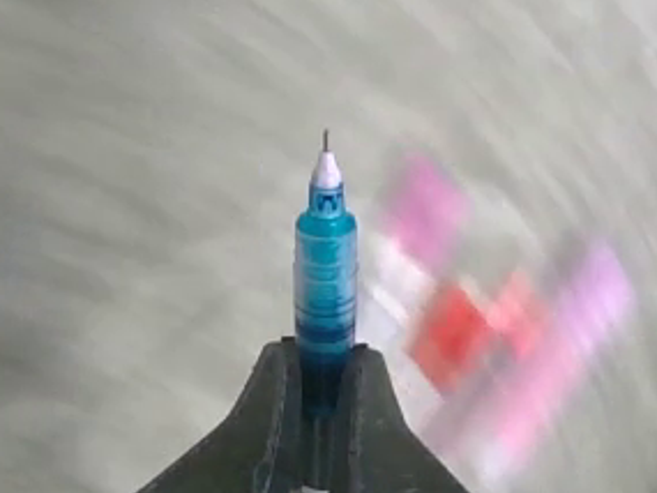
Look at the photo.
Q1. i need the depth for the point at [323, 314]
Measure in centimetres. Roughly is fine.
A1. 13 cm.

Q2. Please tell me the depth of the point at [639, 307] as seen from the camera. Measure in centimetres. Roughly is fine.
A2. 48 cm.

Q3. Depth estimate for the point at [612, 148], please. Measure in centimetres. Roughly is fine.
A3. 41 cm.

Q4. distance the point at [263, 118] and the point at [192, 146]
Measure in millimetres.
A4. 26 mm.

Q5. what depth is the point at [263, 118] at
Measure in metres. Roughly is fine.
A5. 0.28 m.

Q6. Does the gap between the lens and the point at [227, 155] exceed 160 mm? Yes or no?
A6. Yes.

